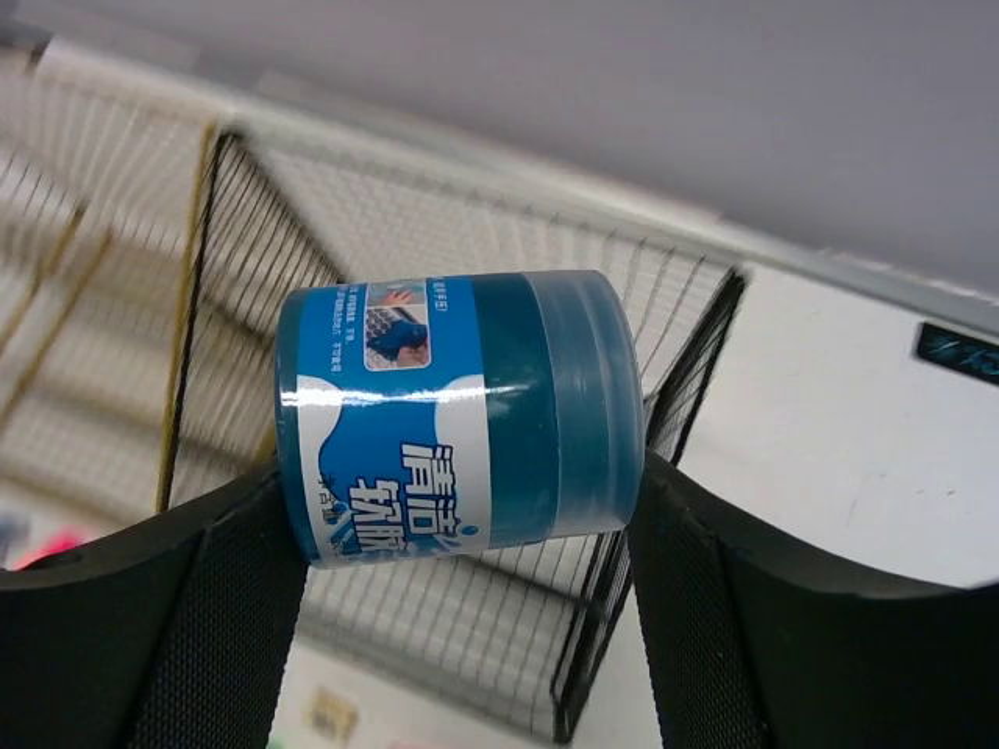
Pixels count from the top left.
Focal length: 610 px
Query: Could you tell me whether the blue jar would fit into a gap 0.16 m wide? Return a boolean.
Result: True
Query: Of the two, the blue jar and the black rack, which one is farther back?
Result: black rack
